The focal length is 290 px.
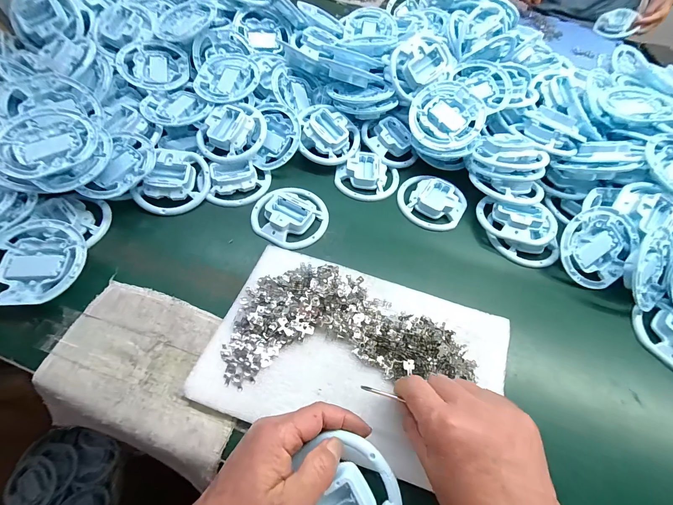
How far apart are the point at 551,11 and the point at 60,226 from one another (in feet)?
4.691

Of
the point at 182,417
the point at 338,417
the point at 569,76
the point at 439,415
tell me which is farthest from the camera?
the point at 569,76

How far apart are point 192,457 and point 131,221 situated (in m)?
0.300

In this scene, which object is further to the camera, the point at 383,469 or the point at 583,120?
the point at 583,120

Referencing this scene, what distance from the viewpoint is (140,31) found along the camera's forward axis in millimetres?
492

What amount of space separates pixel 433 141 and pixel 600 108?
31.1 cm

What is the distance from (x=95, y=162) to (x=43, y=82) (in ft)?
0.535

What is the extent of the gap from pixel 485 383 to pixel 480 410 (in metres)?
0.107

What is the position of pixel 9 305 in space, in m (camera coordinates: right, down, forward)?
(-0.354, 0.058, 0.319)

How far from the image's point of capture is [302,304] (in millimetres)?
317

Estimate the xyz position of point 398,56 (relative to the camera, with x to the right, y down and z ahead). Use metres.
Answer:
(0.098, -0.307, 0.462)

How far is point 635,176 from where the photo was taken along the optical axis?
443mm

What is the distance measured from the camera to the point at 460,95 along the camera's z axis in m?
0.447

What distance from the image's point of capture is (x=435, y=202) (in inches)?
16.85

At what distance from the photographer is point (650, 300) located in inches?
15.03

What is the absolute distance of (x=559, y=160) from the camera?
0.474 metres

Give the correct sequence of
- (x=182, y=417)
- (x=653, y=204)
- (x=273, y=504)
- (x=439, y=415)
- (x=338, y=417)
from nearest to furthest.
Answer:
(x=273, y=504)
(x=439, y=415)
(x=338, y=417)
(x=182, y=417)
(x=653, y=204)

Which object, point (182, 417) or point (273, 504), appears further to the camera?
point (182, 417)

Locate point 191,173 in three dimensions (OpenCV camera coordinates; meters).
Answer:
(-0.203, -0.111, 0.415)

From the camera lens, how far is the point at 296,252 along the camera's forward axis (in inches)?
14.85

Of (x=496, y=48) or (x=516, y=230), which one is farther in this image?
(x=496, y=48)

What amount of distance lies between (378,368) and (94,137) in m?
0.446

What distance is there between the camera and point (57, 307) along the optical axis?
0.324 meters
